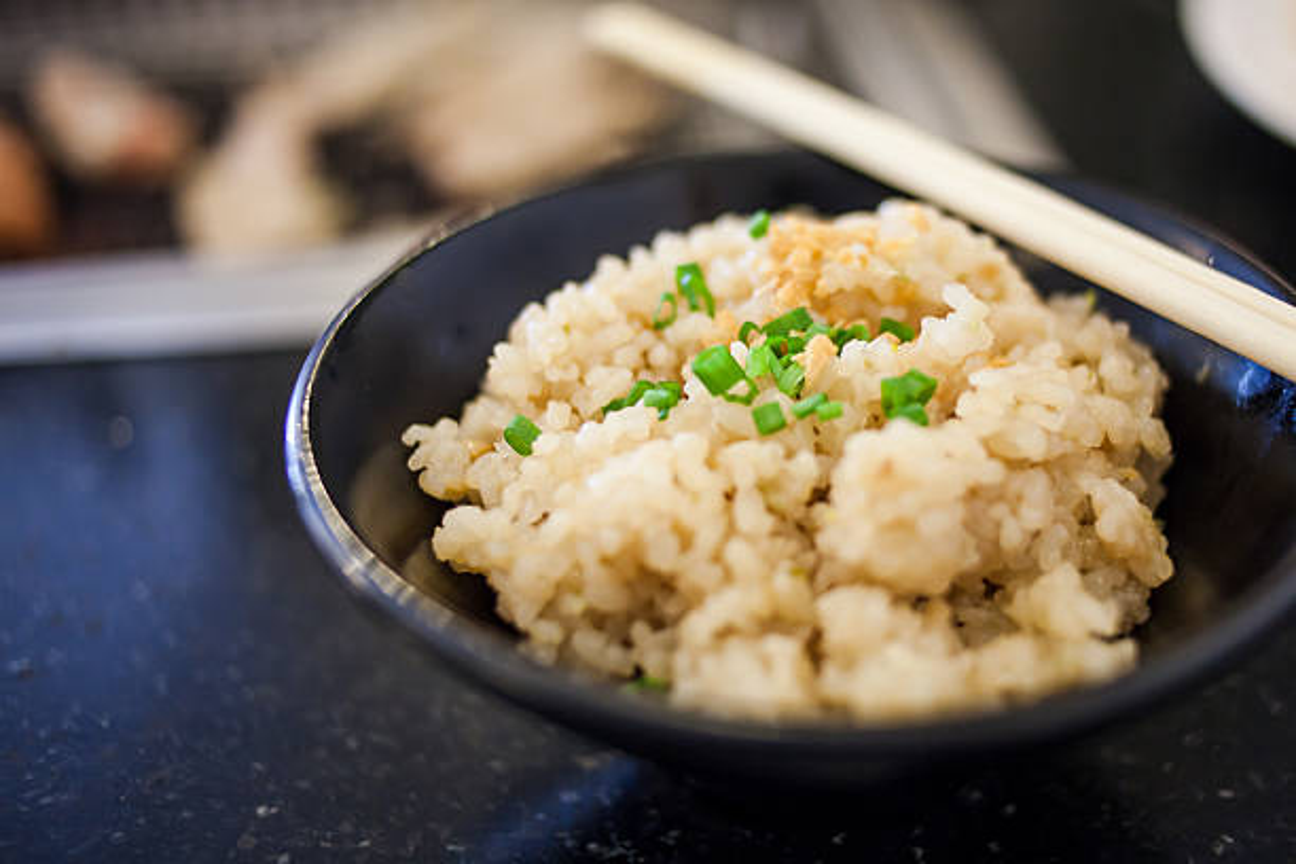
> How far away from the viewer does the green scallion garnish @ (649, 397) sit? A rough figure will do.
Around 26 cm
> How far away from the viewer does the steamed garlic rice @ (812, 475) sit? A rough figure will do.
Around 24 cm
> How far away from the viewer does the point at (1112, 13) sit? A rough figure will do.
Around 53 cm
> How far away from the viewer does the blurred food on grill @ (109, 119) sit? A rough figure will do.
Around 49 cm
